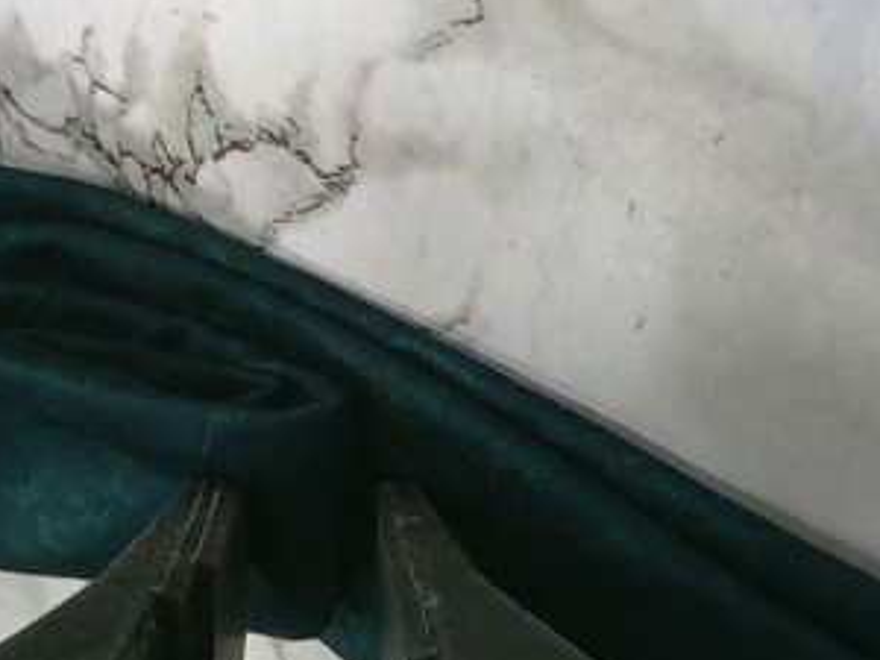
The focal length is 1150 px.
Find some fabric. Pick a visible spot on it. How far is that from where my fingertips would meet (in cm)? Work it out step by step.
Where the fingertips would meet: at (307, 511), depth ≈ 14.9 cm
Fabric: at (22, 353), depth ≈ 14.7 cm
Forward = object depth - fingertip depth = 14.7 - 14.9 = -0.2 cm
Right of the fingertips ≈ -3.6 cm
Down from the fingertips ≈ -2.0 cm
Total distance = sqrt(forward^2 + right^2 + down^2) = sqrt((-0.2)^2 + (-3.6)^2 + (-2.0)^2) = 4.1 cm
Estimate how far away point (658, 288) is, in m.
0.124
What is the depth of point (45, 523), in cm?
15.4
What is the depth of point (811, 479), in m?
0.118
